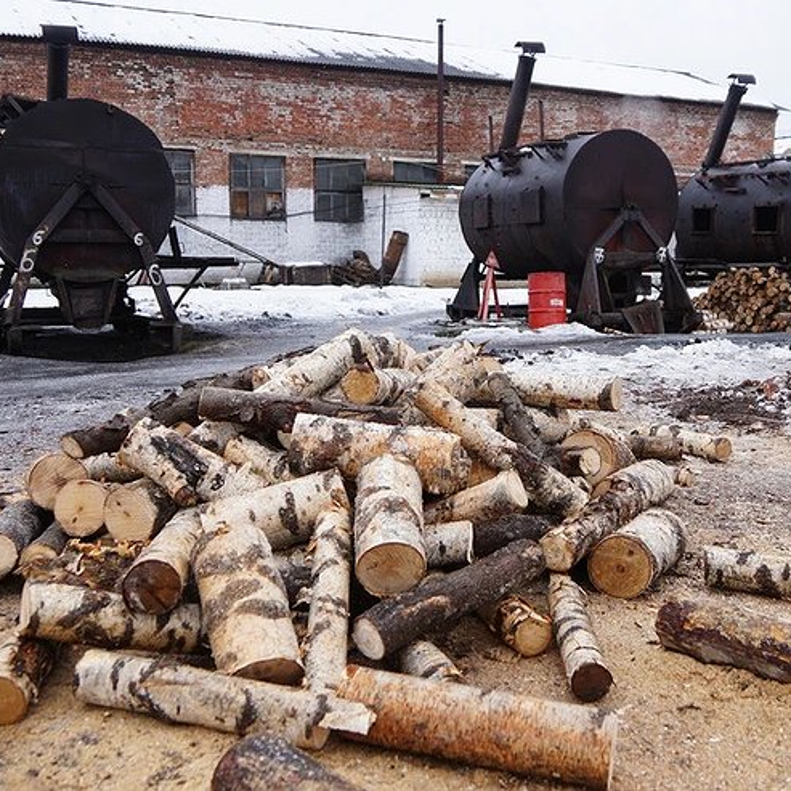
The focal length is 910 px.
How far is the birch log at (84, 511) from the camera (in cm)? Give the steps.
Edges: (81, 479), (81, 537)
Physical size ≈ 22.0 cm
Size in the image = 537 - 479 = 58 px
Distance = focal length * physical size / size in the image = 910 * 22.0 / 58 = 345.2 cm
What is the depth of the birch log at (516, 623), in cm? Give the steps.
Edges: (492, 603), (548, 650)
Physical size ≈ 22.8 cm
Size in the image = sqrt((548 - 492)^2 + (650 - 603)^2) = 73 px
Distance = focal length * physical size / size in the image = 910 * 22.8 / 73 = 284.2 cm
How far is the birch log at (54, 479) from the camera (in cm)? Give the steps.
Edges: (33, 503), (79, 460)
Physical size ≈ 25.8 cm
Size in the image = sqrt((79 - 33)^2 + (503 - 460)^2) = 63 px
Distance = focal length * physical size / size in the image = 910 * 25.8 / 63 = 372.7 cm
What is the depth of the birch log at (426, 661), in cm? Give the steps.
Edges: (399, 663), (461, 673)
Physical size ≈ 18.1 cm
Size in the image = sqrt((461 - 399)^2 + (673 - 663)^2) = 63 px
Distance = focal length * physical size / size in the image = 910 * 18.1 / 63 = 261.4 cm
